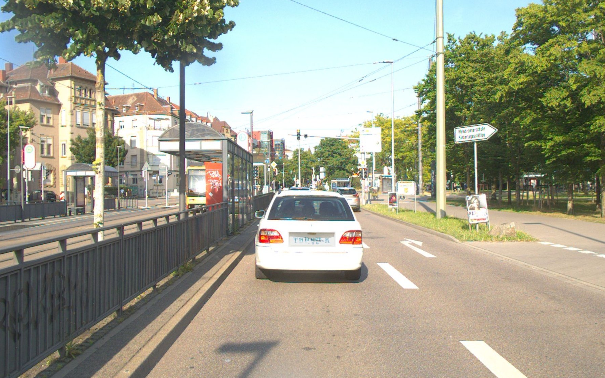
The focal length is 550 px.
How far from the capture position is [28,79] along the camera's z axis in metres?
70.2

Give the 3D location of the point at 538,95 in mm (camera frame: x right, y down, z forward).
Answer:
(10997, -4168, 25344)

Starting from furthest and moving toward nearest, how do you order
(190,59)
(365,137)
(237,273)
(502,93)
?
(365,137) > (502,93) > (237,273) > (190,59)

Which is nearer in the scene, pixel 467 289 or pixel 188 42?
pixel 188 42

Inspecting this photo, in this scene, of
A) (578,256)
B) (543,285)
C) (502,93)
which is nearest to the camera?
(543,285)

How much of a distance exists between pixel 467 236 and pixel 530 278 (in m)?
7.30

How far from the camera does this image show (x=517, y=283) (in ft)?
29.8

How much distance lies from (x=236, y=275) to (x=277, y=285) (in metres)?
1.19

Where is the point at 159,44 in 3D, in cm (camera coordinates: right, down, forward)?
(-175, -168, 665)

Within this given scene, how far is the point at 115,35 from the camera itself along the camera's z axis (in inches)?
251

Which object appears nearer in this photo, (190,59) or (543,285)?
(190,59)

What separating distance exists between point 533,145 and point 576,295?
53.6 feet

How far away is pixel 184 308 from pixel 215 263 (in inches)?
148

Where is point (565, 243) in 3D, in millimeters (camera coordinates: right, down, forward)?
(6915, 1357, 14382)

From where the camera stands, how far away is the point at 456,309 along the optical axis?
23.5ft

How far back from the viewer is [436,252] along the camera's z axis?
13750 millimetres

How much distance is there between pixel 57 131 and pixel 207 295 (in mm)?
73082

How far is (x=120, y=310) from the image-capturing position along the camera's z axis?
571 cm

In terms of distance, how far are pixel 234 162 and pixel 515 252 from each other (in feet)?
26.2

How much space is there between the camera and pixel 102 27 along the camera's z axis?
6.30 meters

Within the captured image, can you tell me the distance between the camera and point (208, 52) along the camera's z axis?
729 cm

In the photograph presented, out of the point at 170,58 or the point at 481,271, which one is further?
the point at 481,271

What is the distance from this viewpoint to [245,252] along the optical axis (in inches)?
500
